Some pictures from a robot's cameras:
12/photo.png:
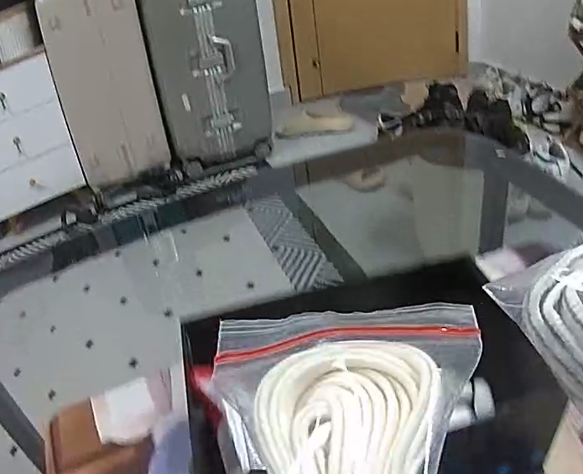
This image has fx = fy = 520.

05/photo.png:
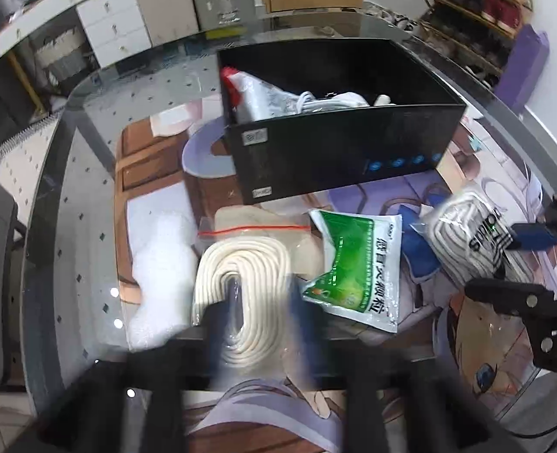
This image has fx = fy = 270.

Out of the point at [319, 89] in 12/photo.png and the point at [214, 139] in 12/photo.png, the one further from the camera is the point at [319, 89] in 12/photo.png.
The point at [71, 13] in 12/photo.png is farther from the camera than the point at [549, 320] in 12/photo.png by 1.21m.
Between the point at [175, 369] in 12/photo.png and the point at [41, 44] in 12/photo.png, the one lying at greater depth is the point at [41, 44] in 12/photo.png.
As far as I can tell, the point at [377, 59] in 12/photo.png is 2.26m from the camera.
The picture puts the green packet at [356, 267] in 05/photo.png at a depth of 0.15m.
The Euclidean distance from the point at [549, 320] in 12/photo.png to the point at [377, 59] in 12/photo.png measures 2.33m.
